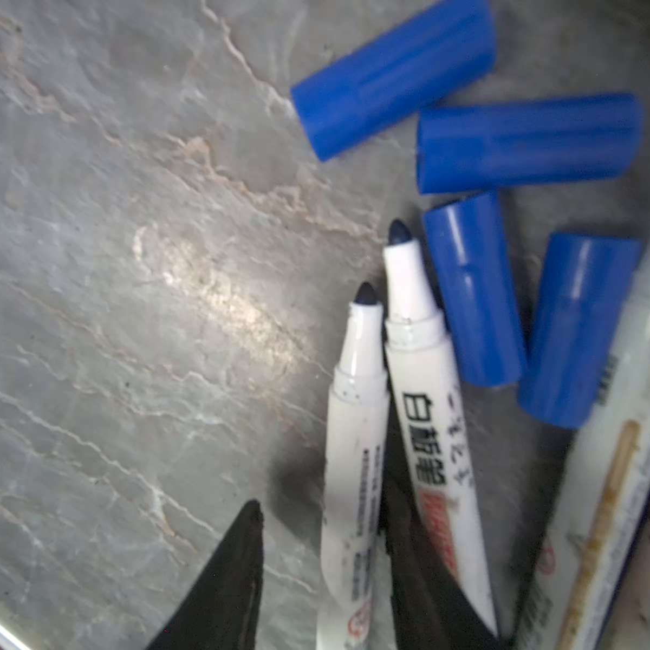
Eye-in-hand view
Question: After mirroring the image horizontally, which of the two has the larger x coordinate, the blue plastic cap at [591, 265] or the blue pen cap at [465, 226]?
Answer: the blue pen cap

Question: If a sheet were pulled sideways across the picture so it covered the blue plastic cap at [591, 265] before the blue pen cap at [465, 226], which side would it come from, right or left?
Answer: right

